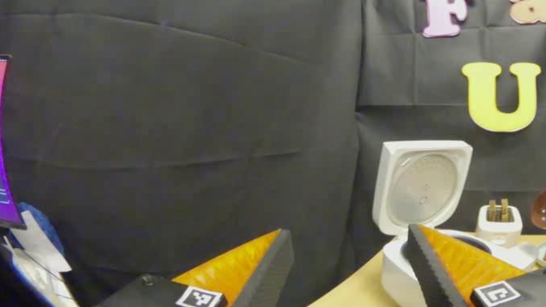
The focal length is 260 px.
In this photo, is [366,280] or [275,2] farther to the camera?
[275,2]

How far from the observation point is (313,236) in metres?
1.130

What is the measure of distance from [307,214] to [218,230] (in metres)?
0.430

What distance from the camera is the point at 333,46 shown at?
3.653ft

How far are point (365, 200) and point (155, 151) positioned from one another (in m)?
0.984

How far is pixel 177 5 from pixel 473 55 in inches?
47.18

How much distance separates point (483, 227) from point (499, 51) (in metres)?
0.865

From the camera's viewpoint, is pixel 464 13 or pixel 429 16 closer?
pixel 464 13

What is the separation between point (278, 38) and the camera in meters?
0.892

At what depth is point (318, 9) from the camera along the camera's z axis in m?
1.011

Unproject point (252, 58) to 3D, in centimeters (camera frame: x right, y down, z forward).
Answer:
(-8.4, -36.4, 83.1)

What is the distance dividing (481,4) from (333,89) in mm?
918

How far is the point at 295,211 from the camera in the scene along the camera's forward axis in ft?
3.444

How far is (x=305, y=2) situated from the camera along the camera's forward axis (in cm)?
95.3

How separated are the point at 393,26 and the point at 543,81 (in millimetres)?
859

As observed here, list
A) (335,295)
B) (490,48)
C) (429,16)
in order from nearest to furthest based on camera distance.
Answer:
(335,295) < (490,48) < (429,16)

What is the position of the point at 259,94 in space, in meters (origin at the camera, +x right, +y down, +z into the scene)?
(-0.052, -0.231, 0.881)

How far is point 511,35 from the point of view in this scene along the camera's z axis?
627 millimetres

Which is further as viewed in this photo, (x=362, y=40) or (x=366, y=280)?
(x=362, y=40)

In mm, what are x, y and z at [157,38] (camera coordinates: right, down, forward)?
(-346, -333, 603)

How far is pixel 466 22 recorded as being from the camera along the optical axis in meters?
0.790

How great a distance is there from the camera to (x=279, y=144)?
3.170ft

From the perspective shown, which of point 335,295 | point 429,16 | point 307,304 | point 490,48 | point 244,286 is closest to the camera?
point 244,286
